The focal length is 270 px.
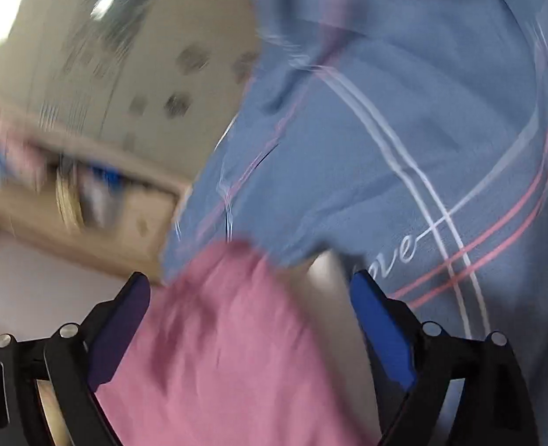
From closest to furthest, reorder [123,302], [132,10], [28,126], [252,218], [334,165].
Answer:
[123,302] → [334,165] → [252,218] → [132,10] → [28,126]

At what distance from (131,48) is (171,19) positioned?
16.1cm

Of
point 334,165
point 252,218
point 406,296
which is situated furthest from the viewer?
point 252,218

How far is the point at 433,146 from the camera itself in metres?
0.207

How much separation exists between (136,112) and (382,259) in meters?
0.913

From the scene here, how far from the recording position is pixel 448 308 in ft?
0.514

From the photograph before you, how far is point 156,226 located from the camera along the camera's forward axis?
123.3 centimetres

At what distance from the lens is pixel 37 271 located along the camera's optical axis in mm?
1573

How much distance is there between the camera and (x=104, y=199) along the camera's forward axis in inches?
43.04

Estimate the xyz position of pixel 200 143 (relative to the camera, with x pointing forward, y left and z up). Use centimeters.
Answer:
(93.9, 27.0, 29.1)

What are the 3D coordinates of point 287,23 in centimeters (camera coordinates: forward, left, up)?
(39.6, -3.2, 35.9)

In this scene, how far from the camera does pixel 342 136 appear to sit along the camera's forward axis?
32.0 centimetres

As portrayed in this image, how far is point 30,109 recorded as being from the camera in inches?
25.36

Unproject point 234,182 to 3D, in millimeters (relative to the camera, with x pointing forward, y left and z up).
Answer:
(569, 85, 86)

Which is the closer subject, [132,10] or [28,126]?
[132,10]

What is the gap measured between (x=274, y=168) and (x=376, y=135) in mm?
210

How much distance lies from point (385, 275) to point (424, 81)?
0.659 ft

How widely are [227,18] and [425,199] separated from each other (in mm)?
807

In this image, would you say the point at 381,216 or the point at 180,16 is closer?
the point at 381,216

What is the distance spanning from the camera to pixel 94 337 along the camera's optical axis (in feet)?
0.203

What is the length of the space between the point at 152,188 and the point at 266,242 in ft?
2.876

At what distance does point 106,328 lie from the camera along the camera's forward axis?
69mm

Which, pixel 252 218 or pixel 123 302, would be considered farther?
pixel 252 218
